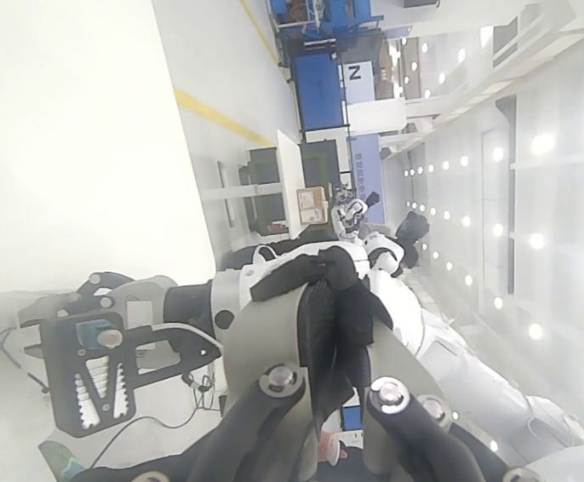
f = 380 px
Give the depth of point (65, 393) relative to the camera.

The camera is 215 mm from point (65, 393).

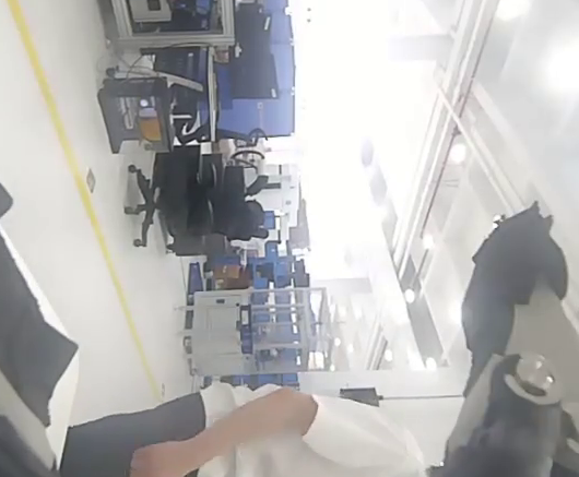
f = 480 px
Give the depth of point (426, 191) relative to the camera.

The camera is 7394 mm from point (426, 191).

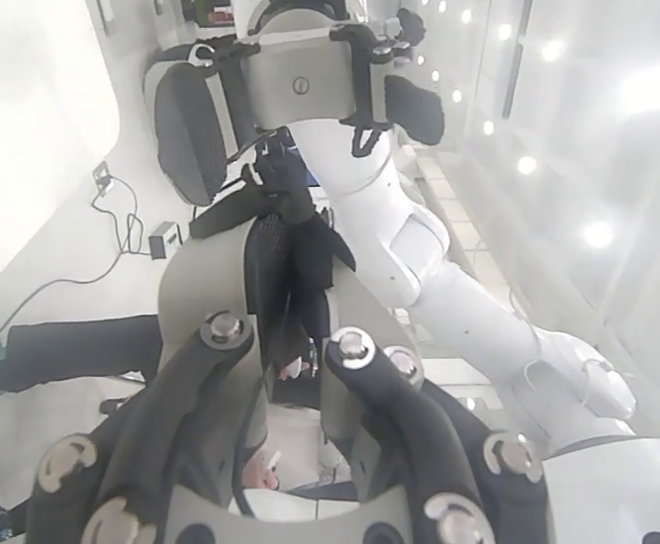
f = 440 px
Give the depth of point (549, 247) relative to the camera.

The camera is 5401 mm from point (549, 247).

